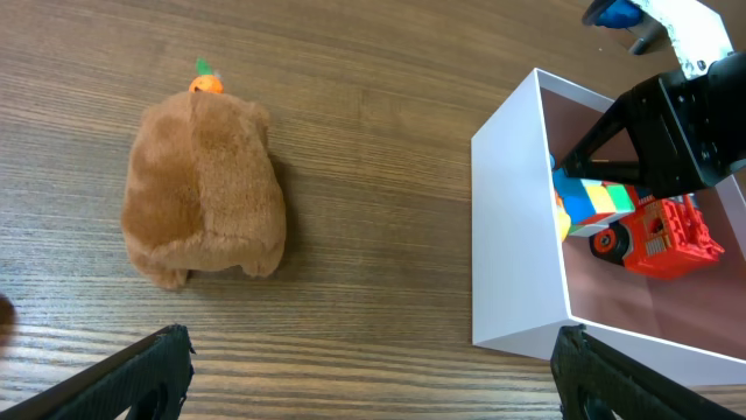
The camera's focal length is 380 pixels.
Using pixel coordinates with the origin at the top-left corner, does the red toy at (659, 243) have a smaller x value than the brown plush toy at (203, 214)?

no

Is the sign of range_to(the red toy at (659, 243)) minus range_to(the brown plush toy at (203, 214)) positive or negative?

positive

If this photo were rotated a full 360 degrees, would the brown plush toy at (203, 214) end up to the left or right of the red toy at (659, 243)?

left

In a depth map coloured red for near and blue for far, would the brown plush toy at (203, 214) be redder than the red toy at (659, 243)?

yes

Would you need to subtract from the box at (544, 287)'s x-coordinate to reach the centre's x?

yes

